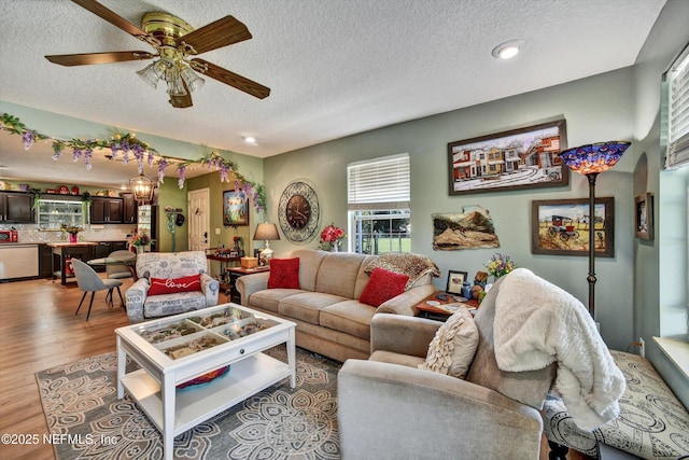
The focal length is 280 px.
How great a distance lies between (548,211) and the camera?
8.23 ft

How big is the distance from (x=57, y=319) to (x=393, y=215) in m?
4.82

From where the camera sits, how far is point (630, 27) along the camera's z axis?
175 cm

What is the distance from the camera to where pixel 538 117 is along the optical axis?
2.56 metres

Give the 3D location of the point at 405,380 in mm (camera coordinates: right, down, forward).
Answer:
(258, 639, 1172)

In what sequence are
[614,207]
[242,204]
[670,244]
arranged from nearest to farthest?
1. [670,244]
2. [614,207]
3. [242,204]

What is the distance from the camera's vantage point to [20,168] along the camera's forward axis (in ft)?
18.3

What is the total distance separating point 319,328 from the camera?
2.63 metres

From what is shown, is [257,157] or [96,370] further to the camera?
[257,157]

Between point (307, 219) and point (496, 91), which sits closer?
point (496, 91)

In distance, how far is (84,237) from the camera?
767 centimetres

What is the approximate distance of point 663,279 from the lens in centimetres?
162

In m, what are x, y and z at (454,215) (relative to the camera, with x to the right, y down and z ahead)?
(1.21, -0.15, 3.03)

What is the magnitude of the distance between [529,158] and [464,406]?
7.86 feet

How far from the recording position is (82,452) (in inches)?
61.4

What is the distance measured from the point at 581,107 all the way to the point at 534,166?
22.6 inches

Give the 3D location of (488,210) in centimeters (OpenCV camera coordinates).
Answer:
(147, -20, 283)

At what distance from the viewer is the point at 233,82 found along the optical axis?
76.1 inches

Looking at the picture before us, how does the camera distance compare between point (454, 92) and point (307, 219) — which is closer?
point (454, 92)

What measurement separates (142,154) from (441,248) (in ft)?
12.7

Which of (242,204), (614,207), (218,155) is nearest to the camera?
(614,207)

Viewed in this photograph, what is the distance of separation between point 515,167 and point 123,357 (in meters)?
3.68

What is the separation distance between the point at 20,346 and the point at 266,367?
2.94m
